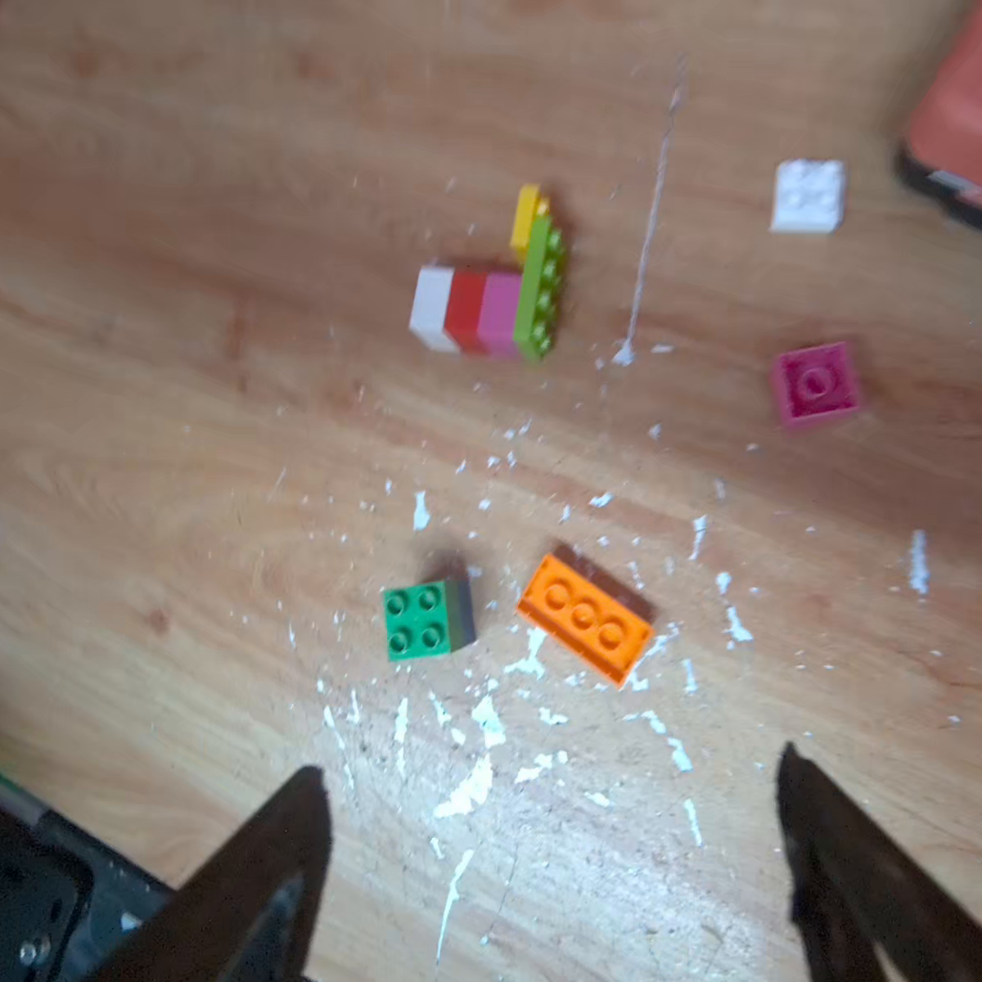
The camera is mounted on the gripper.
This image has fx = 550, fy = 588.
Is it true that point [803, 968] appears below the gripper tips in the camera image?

Yes.

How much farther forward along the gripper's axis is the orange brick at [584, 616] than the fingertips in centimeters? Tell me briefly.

Roughly 16.0 cm.

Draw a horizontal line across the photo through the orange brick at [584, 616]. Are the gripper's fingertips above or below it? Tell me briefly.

The gripper's fingertips appear below the orange brick at [584, 616] in the photo.

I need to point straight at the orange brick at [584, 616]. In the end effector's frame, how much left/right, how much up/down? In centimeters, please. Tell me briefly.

Move the gripper 1.4 cm right and 9.6 cm down.

